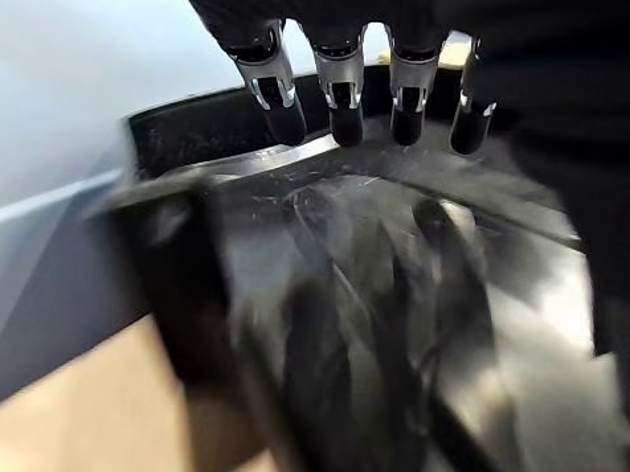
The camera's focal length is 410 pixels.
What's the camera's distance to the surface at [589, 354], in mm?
It's 126 millimetres away.

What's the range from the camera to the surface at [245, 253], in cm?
Roughly 18.4 centimetres.

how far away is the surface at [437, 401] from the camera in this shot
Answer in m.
Approximately 0.132 metres.

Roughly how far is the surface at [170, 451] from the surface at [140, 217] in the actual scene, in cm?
It's about 9.1 centimetres.

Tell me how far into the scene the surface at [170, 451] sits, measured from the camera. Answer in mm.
Approximately 147 millimetres.

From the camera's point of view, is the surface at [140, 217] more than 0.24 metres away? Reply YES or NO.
NO

